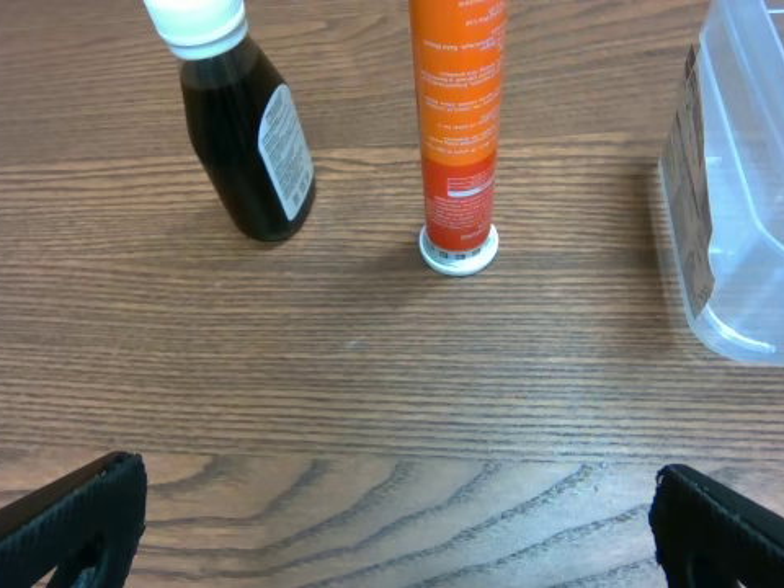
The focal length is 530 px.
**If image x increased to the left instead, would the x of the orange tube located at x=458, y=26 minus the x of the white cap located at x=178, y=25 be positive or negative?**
Negative

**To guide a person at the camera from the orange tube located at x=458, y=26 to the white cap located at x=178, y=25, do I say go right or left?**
Left

